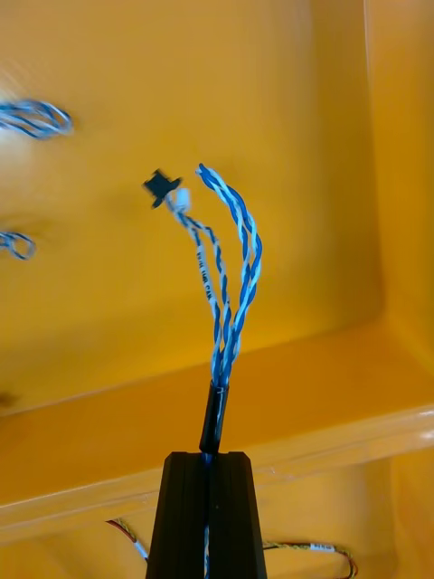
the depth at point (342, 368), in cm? It's 19.7 centimetres away.
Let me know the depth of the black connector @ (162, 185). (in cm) Maybe 17.6 centimetres.
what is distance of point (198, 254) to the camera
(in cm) That's 19.1 centimetres.
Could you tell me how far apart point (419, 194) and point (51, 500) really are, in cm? roughly 23.2 centimetres
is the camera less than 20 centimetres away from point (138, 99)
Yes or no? Yes
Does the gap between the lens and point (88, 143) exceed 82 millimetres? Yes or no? Yes
